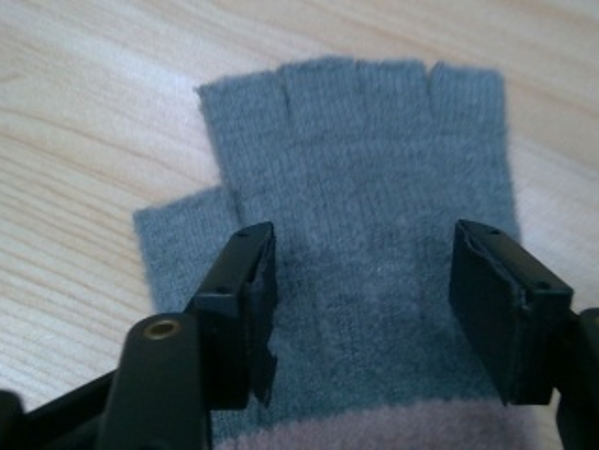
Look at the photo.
<question>What's the distance from my viewpoint to the grey glove at (375,188)?</question>
<answer>12.4 centimetres</answer>
<question>Pick the nearer of the point at (317,389) and the point at (543,329).</question>
<answer>the point at (543,329)</answer>
<question>distance from camera to the point at (62,233)?</question>
<answer>12.8 centimetres</answer>
<question>From this vantage point, how far off is the point at (253,180)?</question>
<answer>12.7 centimetres</answer>
<question>What depth does the camera see the point at (133,38) at?</question>
<answer>14.5 centimetres</answer>
